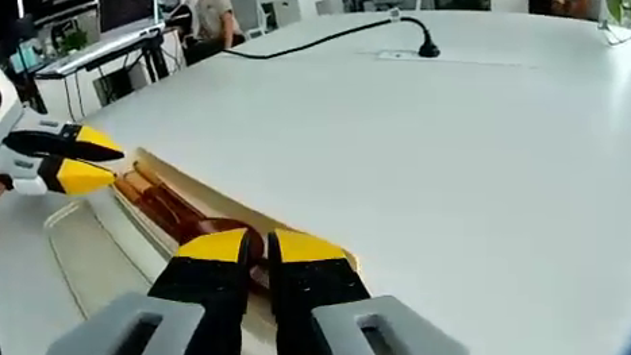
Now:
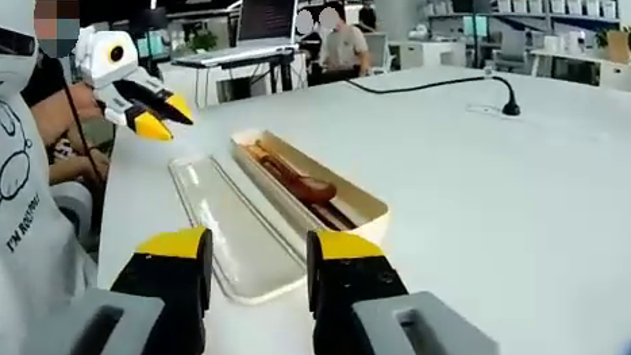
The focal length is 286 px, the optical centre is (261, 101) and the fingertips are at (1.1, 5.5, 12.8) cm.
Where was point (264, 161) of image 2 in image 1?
[146, 198]
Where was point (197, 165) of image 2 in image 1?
[70, 219]
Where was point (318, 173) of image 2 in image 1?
[212, 198]
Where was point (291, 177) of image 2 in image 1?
[188, 221]
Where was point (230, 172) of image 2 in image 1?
[106, 220]
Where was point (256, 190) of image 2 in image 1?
[140, 240]
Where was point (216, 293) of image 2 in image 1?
out of view
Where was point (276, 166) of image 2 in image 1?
[164, 203]
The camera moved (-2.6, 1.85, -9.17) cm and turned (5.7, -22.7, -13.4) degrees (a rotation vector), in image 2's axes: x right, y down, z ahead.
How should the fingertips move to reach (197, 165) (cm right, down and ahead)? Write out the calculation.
Same point in image 1: (70, 219)
Lens distortion: too large to triangulate
Estimated depth ≈ 33.9 cm
Right of the camera ≈ -7.8 cm
Down from the camera ≈ 7.8 cm
From the fingertips = (right, down, depth) − fingertips = (-7.8, 7.8, 33.9) − (1.1, 5.5, 12.8) = (-8.9, 2.3, 21.1) cm
Is that point where the fingertips would close? no
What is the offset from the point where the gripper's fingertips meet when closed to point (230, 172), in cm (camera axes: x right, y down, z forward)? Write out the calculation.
Same point in image 1: (106, 220)
Lens distortion: too large to triangulate
Estimated depth ≈ 31.4 cm
Right of the camera = (x − centre x) × depth ÷ focal length = (230 − 261) × 31.4 ÷ 286 = -3.4 cm
Down from the camera = (y − centre y) × depth ÷ focal length = (172 − 101) × 31.4 ÷ 286 = 7.8 cm
From the fingertips = (right, down, depth) − fingertips = (-3.4, 7.8, 31.4) − (1.1, 5.5, 12.8) = (-4.5, 2.3, 18.6) cm
Is that point where the fingertips would close? no
